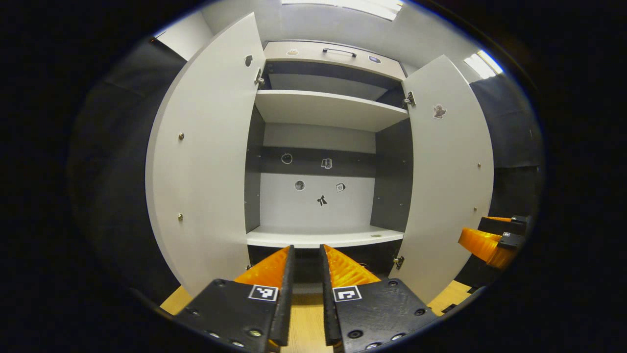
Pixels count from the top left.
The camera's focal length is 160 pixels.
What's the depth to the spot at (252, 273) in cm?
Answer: Roughly 8.6 centimetres.
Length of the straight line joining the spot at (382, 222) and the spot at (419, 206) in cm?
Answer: Around 25.0 centimetres.
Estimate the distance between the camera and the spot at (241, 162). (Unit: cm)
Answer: About 31.9 centimetres.
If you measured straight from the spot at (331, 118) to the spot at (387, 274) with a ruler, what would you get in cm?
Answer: Close to 68.8 centimetres.
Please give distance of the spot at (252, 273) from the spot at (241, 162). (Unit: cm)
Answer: 28.6 centimetres
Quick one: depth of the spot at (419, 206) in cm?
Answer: The depth is 34.8 centimetres.
